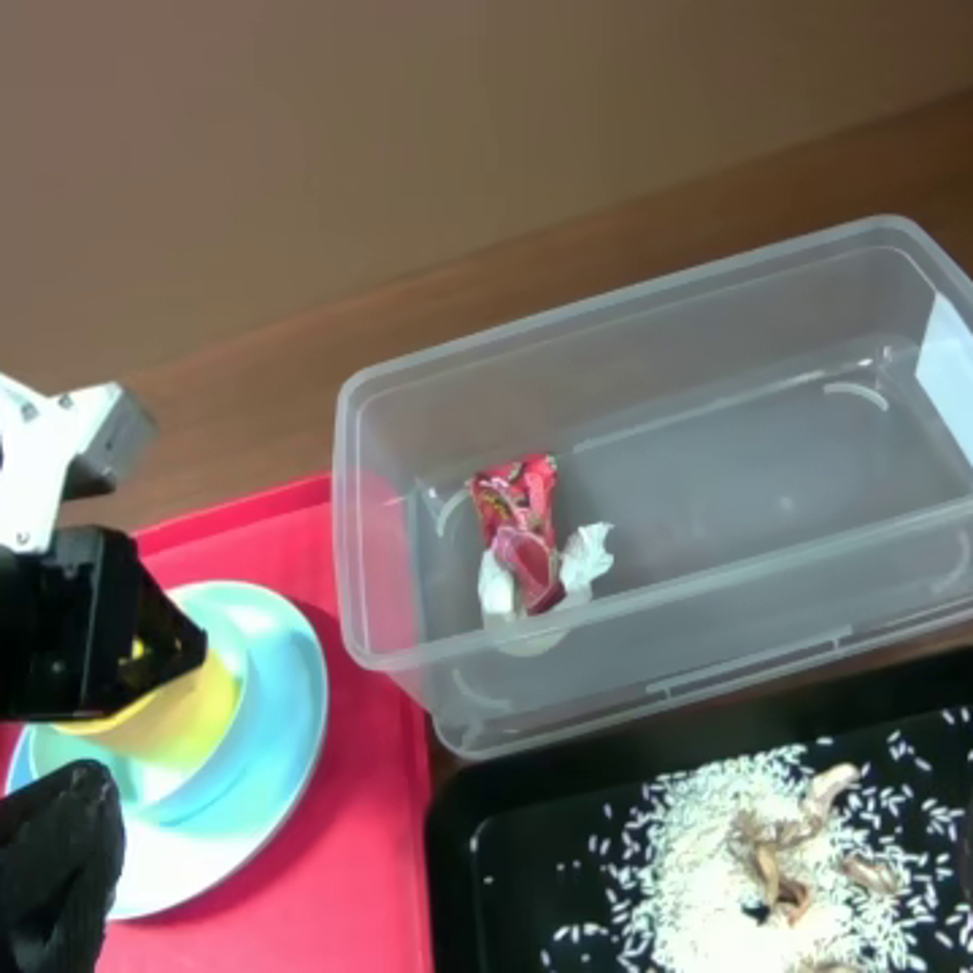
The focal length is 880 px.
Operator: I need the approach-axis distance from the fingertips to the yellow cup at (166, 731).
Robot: Roughly 24.2 cm ahead of the tips.
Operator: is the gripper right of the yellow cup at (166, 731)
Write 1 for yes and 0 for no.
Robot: 1
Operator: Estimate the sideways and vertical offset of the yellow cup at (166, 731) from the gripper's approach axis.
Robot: The gripper should go 17.2 cm left and 19.7 cm down.
